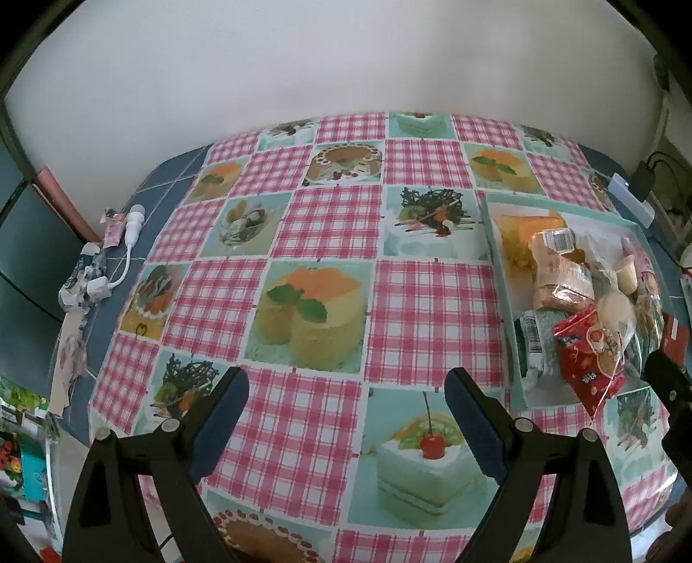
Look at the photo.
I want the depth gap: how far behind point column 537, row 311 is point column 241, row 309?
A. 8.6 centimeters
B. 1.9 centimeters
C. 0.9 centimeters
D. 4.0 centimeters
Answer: A
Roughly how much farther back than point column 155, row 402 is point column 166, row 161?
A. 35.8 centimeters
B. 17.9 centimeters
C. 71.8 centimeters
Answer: A
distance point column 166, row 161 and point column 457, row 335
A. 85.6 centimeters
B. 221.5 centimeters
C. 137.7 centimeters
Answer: A
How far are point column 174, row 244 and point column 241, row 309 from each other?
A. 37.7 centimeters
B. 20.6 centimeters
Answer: B
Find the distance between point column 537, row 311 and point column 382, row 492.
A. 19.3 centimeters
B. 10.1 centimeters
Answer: A
